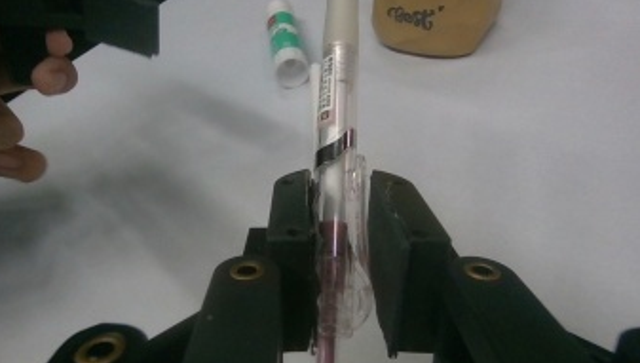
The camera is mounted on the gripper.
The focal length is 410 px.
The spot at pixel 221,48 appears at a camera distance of 0.368 m.
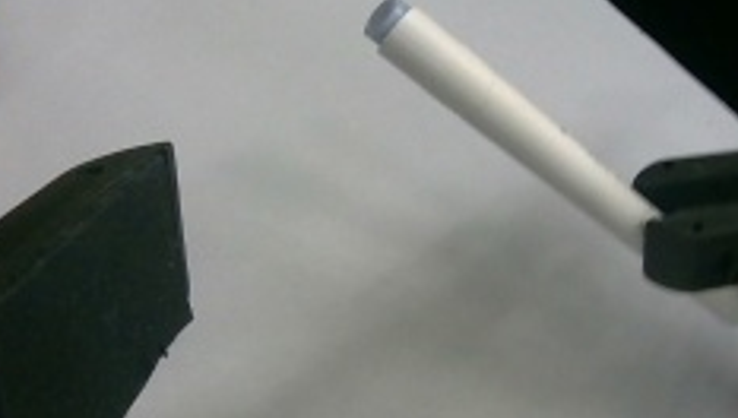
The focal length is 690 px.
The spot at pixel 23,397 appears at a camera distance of 0.066 m.
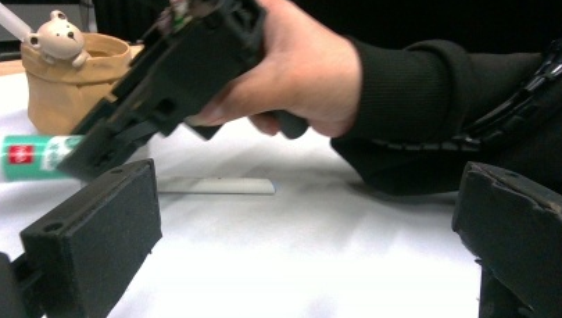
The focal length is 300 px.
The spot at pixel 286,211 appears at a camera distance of 0.244 m.
